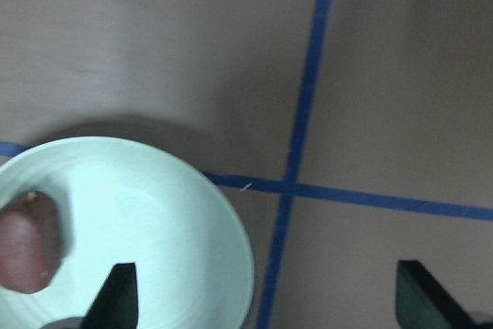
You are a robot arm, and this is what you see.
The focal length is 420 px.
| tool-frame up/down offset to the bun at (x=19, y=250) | 3.7 centimetres down |
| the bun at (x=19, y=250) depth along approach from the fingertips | 10.6 centimetres |
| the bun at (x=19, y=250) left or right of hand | left |
